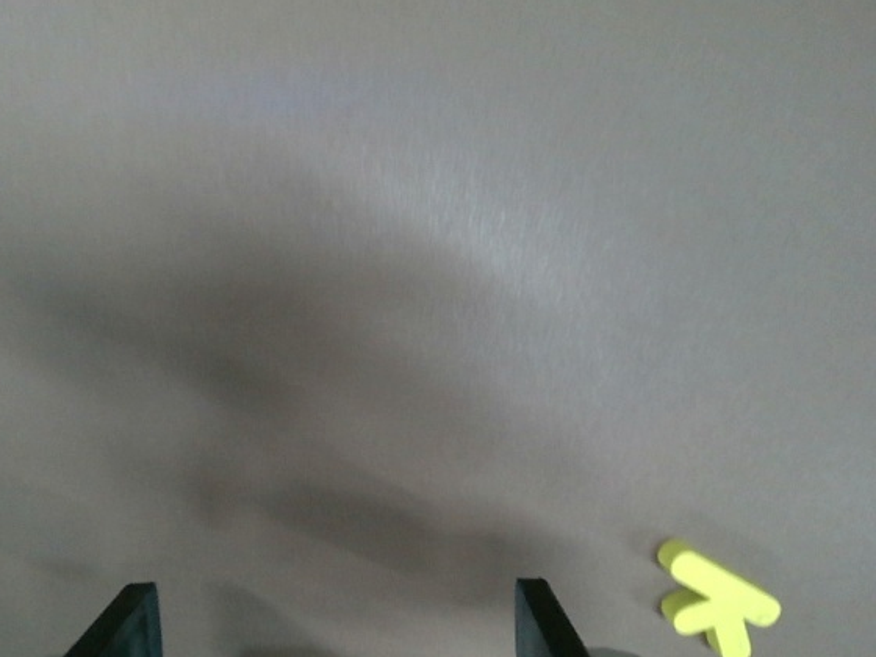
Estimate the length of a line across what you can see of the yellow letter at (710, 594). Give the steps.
Real span ≈ 2.2 cm
Edges: (684, 635), (727, 570)
Span in the image = √((727 - 684)² + (635 - 570)²) = 78 px
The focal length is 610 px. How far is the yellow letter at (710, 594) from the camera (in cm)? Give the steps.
Depth = focal length × real span / span in the image = 610 × 2.2 / 78 = 17.2 cm
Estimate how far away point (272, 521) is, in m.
0.168
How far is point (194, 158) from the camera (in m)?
0.152
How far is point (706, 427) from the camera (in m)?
0.165
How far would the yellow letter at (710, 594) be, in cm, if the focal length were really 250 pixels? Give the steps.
Depth = focal length × real span / span in the image = 250 × 2.2 / 78 = 7.1 cm
